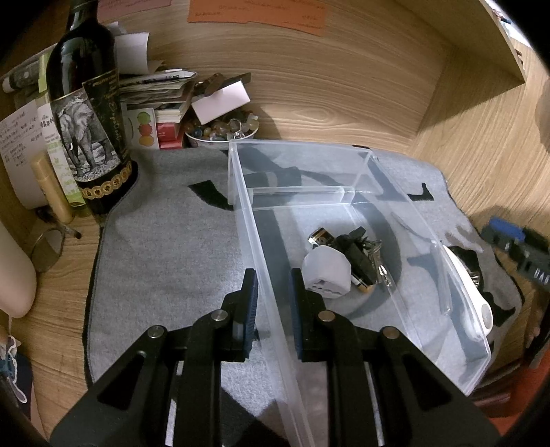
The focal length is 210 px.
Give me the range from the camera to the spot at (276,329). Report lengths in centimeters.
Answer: About 9.0 cm.
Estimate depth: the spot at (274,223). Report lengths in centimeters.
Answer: Roughly 22.2 cm.
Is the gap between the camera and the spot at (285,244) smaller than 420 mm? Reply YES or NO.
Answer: YES.
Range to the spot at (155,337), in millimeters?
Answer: Its depth is about 61 mm.
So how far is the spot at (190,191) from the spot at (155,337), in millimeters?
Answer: I get 191 mm.
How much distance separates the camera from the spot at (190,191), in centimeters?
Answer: The camera is 22.6 cm from the spot at (190,191).
